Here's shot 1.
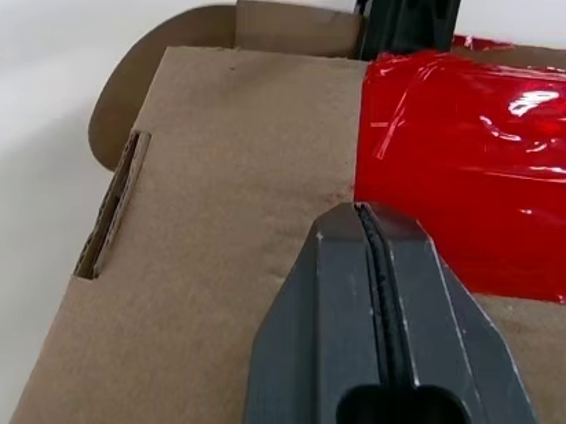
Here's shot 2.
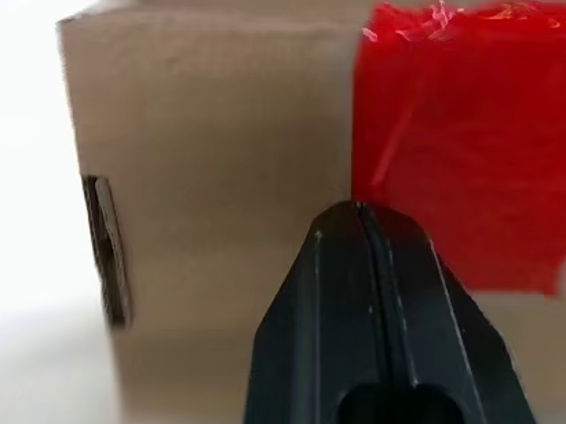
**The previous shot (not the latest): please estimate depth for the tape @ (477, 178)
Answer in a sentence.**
The distance between the lens and the tape @ (477, 178) is 4.2 inches.

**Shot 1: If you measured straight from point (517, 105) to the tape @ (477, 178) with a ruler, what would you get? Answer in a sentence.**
Going straight from point (517, 105) to the tape @ (477, 178) covers 0.9 inches.

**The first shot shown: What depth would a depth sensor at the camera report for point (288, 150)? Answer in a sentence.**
Point (288, 150) sits 4.6 inches from the camera.

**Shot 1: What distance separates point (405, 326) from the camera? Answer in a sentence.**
From the lens, point (405, 326) is about 2.4 inches away.

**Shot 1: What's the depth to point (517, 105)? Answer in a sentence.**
The distance between the lens and point (517, 105) is 4.5 inches.

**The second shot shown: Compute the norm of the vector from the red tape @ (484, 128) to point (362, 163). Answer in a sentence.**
A straight line from the red tape @ (484, 128) to point (362, 163) would be 0.8 inches long.

